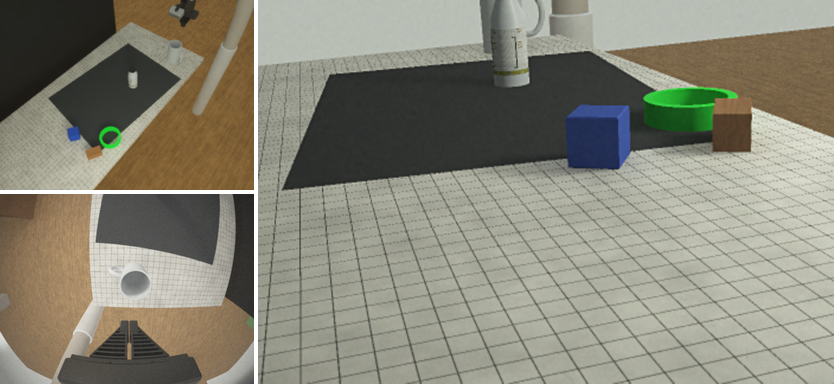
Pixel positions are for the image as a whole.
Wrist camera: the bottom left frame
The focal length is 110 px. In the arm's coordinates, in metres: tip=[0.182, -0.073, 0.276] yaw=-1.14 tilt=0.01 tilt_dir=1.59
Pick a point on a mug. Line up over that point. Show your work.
Mug: at (133, 280)
Going straight down, the gripper lands at: (129, 278)
Offset right in the picture ~ 0.011 m
Offset up in the picture ~ -0.009 m
Picture right, in the arm's axes = (cos(yaw), sin(yaw)) = (cos(-1.14), sin(-1.14)) = (0.418, -0.909)
Picture up, in the arm's axes = (-sin(yaw), cos(yaw)) = (0.909, 0.418)
Move = offset right * picture right + offset up * picture up = 0.011 * (0.418, -0.909) + (-0.009) * (0.909, 0.418) = (-0.004, -0.014) m
New position = tip + move = (0.182, -0.073) + (-0.004, -0.014) = (0.178, -0.087) m
Length of the move = sqrt((-0.004)**2 + (-0.014)**2) = 0.015 m
Already lined up (within 0.02 m)? 0.015 < 0.02, so yes
